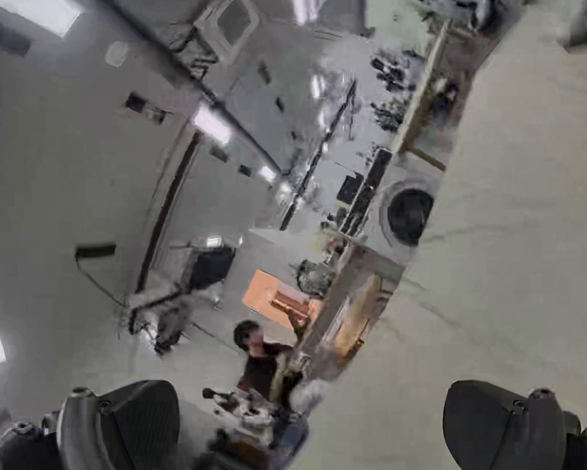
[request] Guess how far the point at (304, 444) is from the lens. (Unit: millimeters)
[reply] 727 millimeters
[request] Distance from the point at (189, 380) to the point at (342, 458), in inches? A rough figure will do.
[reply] 213 inches
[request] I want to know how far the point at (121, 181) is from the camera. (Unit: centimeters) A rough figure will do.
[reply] 440 centimeters
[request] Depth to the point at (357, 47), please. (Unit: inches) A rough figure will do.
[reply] 214 inches
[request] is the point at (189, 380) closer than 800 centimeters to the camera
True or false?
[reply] True
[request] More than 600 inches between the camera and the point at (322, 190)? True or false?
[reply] False
